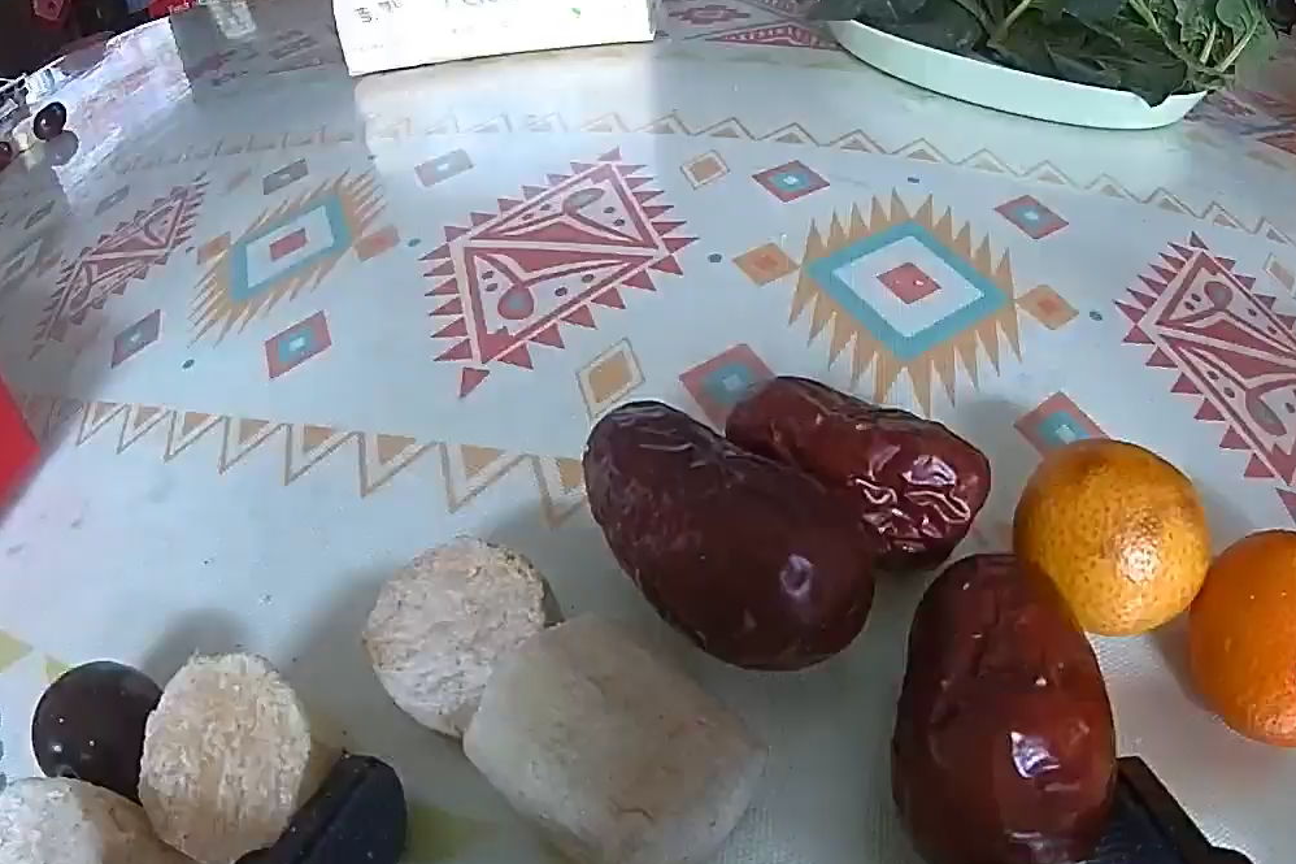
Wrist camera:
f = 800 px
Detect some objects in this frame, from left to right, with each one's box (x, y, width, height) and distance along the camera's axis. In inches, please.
1. dark brown round nut: [31, 661, 130, 141], 3.7 in
2. dark red date: [583, 401, 291, 269], 4.2 in
3. dark red date: [726, 377, 265, 192], 4.7 in
4. light green plate: [825, 21, 380, 109], 9.6 in

